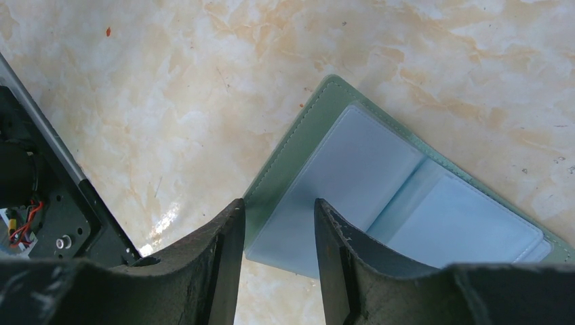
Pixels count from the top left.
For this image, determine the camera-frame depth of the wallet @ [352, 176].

It's about 154 mm away.

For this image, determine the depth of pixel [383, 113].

It's about 171 mm away.

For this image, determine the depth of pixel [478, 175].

It's about 158 mm away.

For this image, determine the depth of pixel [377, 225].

It's about 172 mm away.

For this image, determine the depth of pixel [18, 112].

It's about 292 mm away.

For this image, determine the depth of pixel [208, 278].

It's about 73 mm away.

